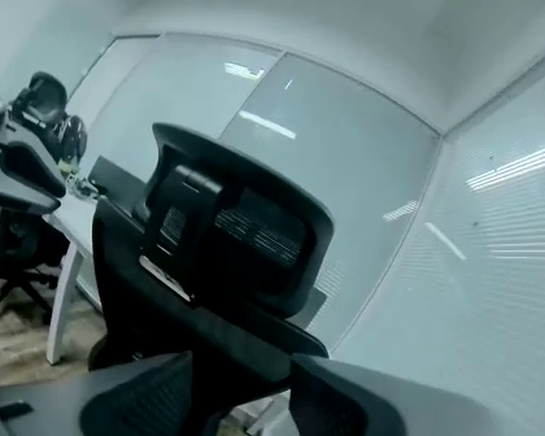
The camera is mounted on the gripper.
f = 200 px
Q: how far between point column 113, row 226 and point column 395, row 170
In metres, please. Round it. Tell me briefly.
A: They're about 1.40 m apart.
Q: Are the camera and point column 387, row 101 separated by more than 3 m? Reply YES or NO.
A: NO
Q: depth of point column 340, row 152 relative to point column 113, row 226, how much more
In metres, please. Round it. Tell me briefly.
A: 0.90 m farther.
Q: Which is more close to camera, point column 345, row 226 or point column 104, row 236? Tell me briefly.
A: Closer: point column 104, row 236
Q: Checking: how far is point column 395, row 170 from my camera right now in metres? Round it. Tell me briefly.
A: Somewhere near 1.17 m.
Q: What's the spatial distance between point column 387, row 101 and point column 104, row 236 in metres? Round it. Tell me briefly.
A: roughly 1.73 m
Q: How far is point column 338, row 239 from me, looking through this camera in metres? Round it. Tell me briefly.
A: 1.09 m.
